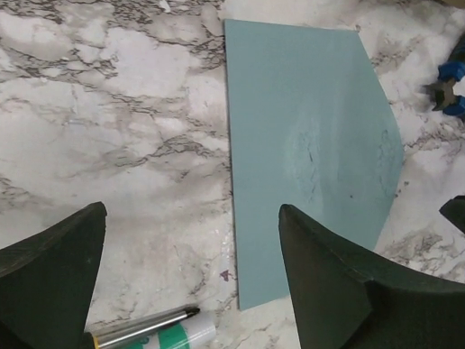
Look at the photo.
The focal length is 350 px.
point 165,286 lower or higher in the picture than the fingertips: Lower.
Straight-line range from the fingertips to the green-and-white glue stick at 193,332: 0.13 m.
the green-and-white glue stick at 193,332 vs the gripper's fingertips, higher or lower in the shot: Lower.
